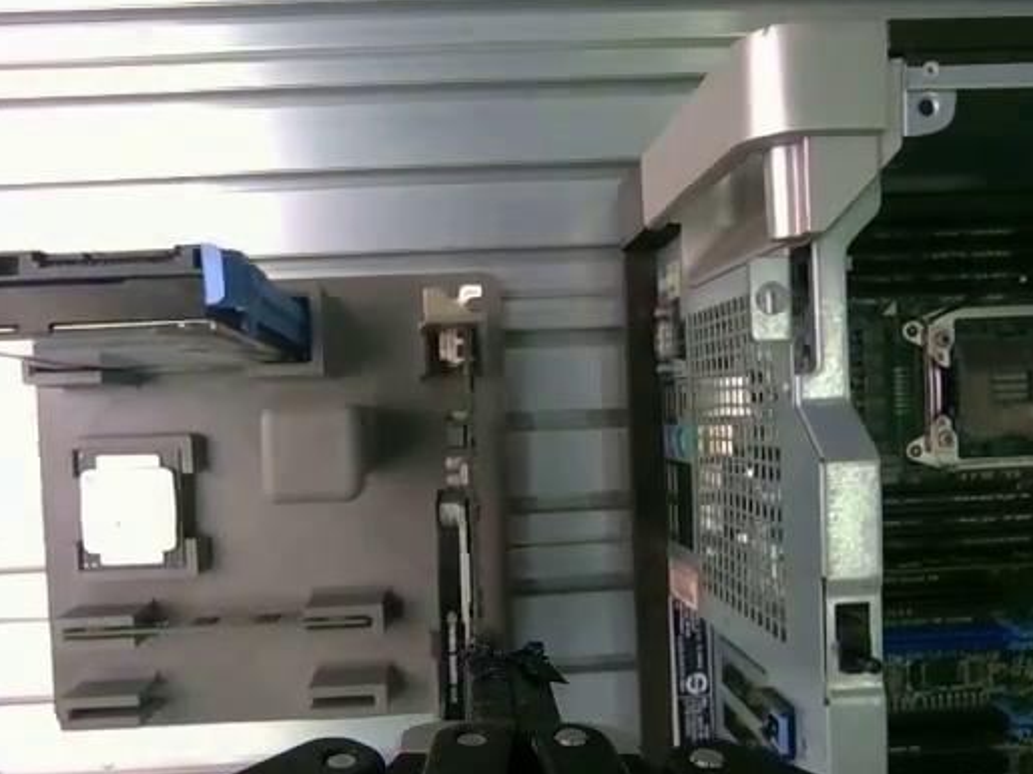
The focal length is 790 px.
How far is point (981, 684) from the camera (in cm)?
37.3
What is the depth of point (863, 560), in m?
0.22
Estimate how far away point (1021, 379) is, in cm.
36.8
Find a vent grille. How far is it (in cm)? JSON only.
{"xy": [735, 365], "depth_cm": 27.5}
